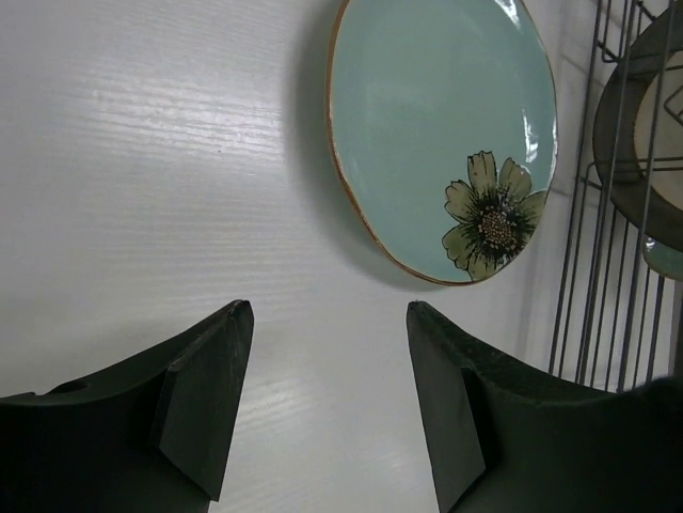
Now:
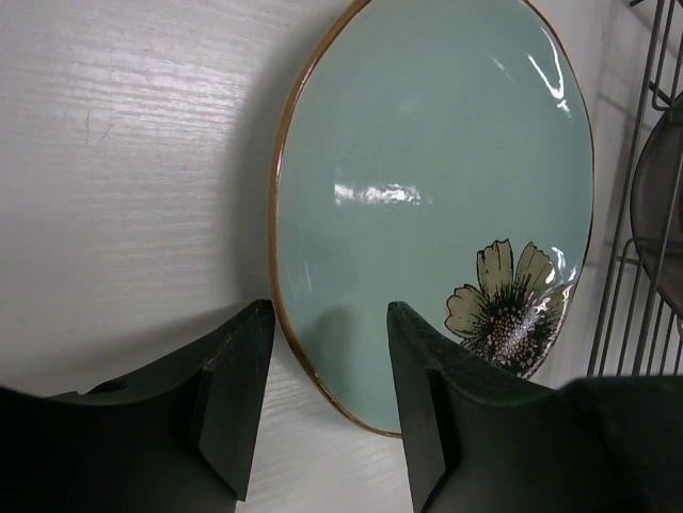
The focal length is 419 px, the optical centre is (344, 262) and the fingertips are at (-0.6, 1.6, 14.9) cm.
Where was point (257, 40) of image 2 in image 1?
out of view
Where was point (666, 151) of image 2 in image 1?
[614, 96]
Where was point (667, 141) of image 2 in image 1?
[617, 91]
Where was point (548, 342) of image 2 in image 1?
[527, 234]
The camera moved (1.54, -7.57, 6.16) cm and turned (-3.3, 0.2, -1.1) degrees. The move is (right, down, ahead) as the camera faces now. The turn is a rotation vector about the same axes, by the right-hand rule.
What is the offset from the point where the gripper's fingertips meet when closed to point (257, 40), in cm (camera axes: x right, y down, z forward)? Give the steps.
Same point in image 1: out of view, so can't triangulate
Depth ≈ 13.0 cm
Right of the camera = (x - centre x) × depth / focal length = (257 - 344) × 13.0 / 419 = -2.7 cm
Down from the camera = (y - centre y) × depth / focal length = (40 - 262) × 13.0 / 419 = -6.9 cm
Offset = (right, down, depth) - fingertips = (-2.7, -6.9, 13.0) - (-0.6, 1.6, 14.9) = (-2.1, -8.5, -1.9) cm
Would closing now pinch that exact spot? no
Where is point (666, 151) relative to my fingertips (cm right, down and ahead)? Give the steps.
Same point in image 1: (614, 96)
Lens distortion: small
Corrected for the turn = (614, 96) rotated by (3.3, -0.2, 1.1) degrees = (622, 73)
Shift in y = 73 - 151 = -78 px
Pixels from centre = 73 - 262 = -189 px
Depth = (focal length × move down - pixels from centre × move ahead) / shift = (419 × (-7.57) - (-189) × 6.16) / (-78) = (-3171.83 - (-1164.24)) / (-78) = -2007.59 / (-78) = 25.7 cm
Right of the camera ≈ 20.0 cm
Down from the camera ≈ -7.0 cm
Offset = (right, down, depth) - fingertips = (20.0, -7.0, 25.7) - (-0.6, 1.6, 14.9) = (20.6, -8.6, 10.8) cm
Would closing now pinch that exact spot? no
